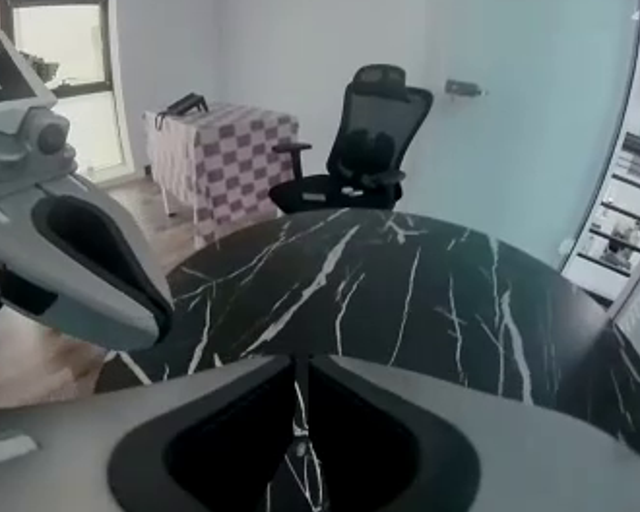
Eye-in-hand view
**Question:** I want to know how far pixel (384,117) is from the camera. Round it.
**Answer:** About 1.4 m

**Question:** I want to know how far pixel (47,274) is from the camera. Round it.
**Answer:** About 0.1 m

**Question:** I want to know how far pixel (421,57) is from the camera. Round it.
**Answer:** About 1.4 m

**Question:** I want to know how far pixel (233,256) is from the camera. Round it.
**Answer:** About 0.5 m

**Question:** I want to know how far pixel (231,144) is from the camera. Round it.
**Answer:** About 1.3 m

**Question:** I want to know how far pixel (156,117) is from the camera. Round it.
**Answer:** About 1.5 m

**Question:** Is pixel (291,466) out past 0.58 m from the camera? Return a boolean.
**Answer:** False

